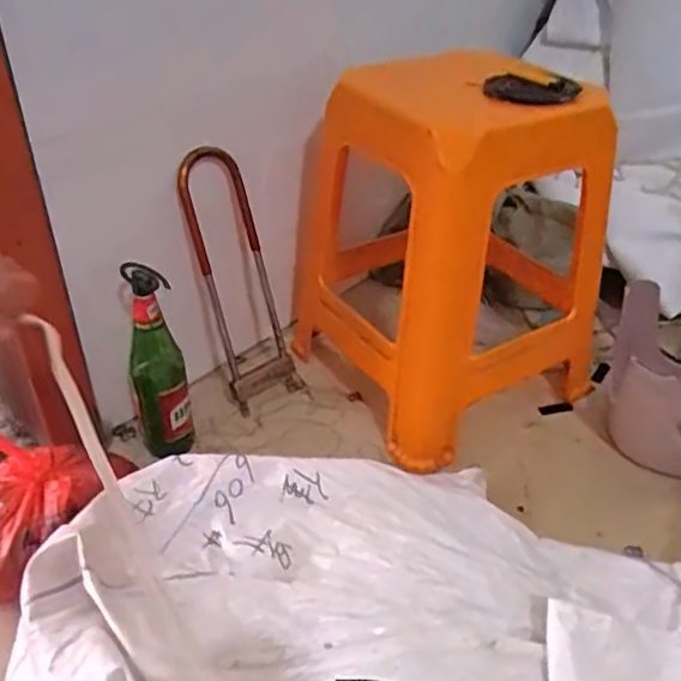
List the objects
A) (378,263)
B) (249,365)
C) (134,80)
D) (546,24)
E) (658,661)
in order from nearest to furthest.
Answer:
(134,80) < (658,661) < (249,365) < (378,263) < (546,24)

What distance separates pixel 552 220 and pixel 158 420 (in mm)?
779

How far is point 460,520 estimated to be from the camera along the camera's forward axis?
2.581 ft

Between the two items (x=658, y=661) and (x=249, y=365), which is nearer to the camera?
(x=658, y=661)

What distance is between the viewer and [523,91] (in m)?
0.920

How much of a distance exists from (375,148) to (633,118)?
1.798 feet

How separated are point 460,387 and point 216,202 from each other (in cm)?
47.7

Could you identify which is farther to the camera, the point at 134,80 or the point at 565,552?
the point at 565,552

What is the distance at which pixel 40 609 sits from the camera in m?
0.664

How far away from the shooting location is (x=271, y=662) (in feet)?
2.130

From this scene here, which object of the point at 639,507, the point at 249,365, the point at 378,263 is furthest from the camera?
the point at 378,263

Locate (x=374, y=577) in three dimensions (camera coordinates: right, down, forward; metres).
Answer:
(0.035, 0.245, 0.732)

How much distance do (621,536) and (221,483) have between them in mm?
523

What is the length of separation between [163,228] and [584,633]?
0.785m

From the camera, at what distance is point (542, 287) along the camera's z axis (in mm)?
1342

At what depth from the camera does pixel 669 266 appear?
1.272 metres

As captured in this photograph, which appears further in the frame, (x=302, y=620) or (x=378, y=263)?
(x=378, y=263)

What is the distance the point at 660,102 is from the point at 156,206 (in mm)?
961

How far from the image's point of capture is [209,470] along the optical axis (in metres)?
0.808

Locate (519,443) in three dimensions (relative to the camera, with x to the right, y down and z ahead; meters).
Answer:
(0.259, 0.148, 1.019)

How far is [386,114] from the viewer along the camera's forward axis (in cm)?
110.9

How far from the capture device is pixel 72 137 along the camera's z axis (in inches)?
30.62

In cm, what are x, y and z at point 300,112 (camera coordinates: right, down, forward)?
(-6.0, -33.9, 104.6)
